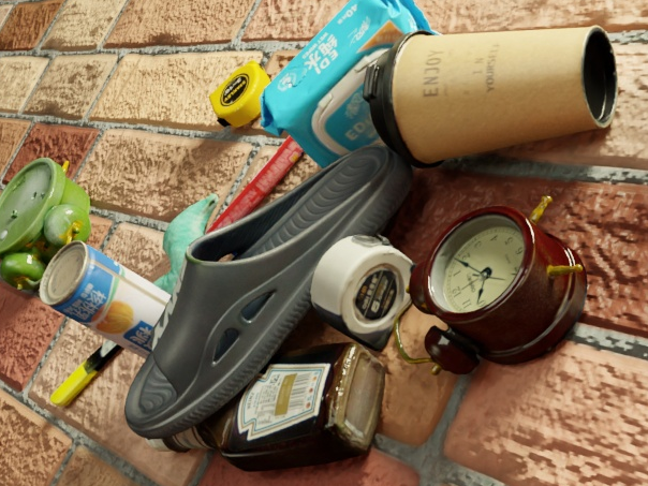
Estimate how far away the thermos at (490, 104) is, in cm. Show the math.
Opposite edges: (370, 113), (616, 58)
True size across the line of sight ≈ 16.1 cm
Size in the image = √((616 - 370)² + (113 - 58)²) = 252 px
Focal length ≈ 980 px
Depth = focal length · true size / size in the image = 980 · 16.1 / 252 = 62.6 cm
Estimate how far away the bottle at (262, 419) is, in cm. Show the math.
Opposite edges: (150, 442), (383, 395)
True size across the line of sight ≈ 16.2 cm
Size in the image = √((383 - 150)² + (442 - 395)²) = 238 px
Depth = focal length · true size / size in the image = 980 · 16.2 / 238 = 66.7 cm
